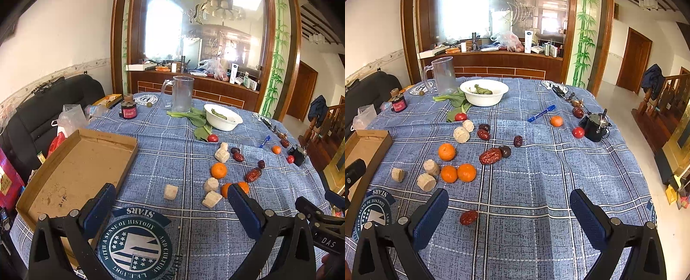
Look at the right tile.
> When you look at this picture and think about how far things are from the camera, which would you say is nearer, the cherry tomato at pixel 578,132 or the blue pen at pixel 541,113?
the cherry tomato
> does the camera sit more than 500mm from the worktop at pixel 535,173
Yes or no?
no
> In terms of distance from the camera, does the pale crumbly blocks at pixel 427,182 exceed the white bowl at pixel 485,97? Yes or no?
no
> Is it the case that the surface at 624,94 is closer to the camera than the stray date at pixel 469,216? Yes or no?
no
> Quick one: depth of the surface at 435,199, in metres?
approximately 0.080m
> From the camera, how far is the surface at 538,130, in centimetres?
approximately 34.6cm
